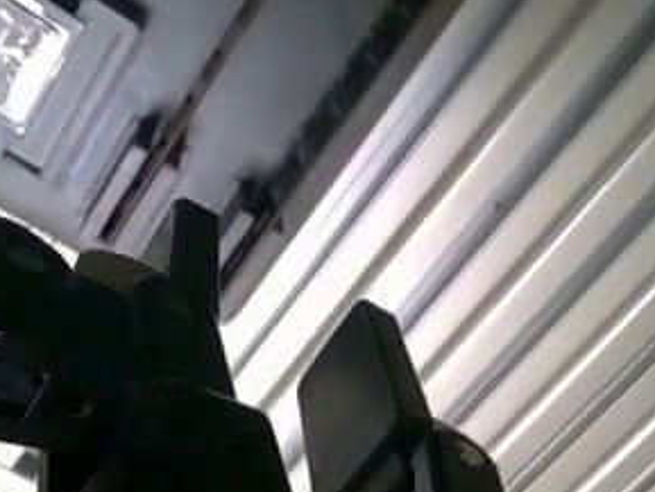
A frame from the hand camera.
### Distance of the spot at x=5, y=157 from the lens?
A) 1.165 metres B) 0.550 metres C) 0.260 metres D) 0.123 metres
C

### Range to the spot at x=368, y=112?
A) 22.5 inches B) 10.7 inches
B

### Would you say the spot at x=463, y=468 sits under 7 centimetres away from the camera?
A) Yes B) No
B

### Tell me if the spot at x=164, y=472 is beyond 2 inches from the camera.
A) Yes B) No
A

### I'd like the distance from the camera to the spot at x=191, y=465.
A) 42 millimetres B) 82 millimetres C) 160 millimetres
B

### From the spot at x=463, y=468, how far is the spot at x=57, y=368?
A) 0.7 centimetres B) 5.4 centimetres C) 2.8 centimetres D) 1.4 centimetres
B

